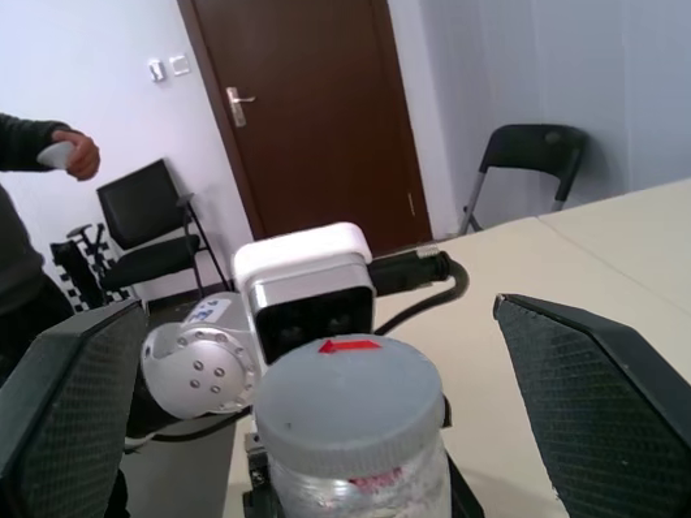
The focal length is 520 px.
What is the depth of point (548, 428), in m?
0.085
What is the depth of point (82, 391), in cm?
7.1
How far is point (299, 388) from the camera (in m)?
0.142
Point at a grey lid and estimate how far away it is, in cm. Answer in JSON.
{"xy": [341, 414], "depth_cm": 12.8}
